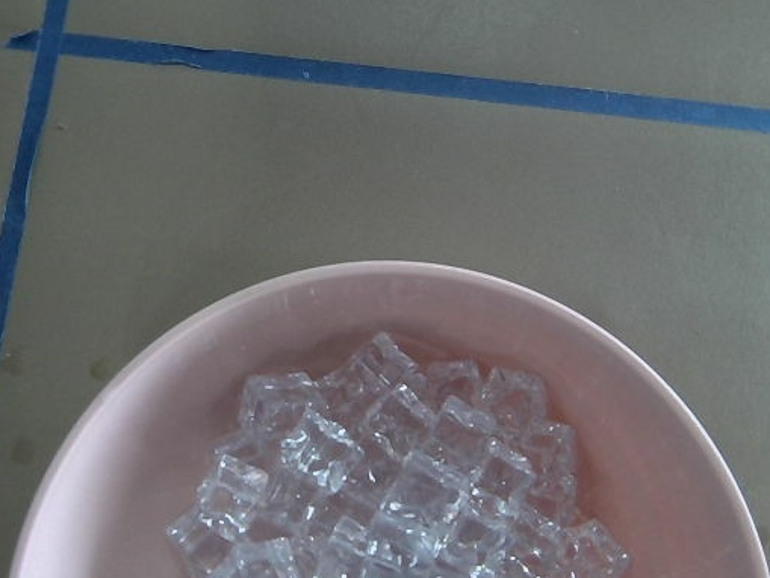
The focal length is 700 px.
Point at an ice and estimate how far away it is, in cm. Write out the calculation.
Position in the image: (319, 448)
Edges: (290, 432), (350, 468)
Span in the image = √((350 - 290)² + (468 - 432)²) = 70 px
Physical span ≈ 2.4 cm
Depth = focal length · physical span / span in the image = 700 · 2.4 / 70 = 24.0 cm
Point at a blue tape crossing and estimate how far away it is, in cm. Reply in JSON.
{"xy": [55, 17], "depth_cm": 30.8}
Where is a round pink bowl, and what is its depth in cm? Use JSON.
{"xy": [97, 574], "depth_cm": 22.0}
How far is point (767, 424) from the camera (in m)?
0.283
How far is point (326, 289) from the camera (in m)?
0.200
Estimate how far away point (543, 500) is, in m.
0.244
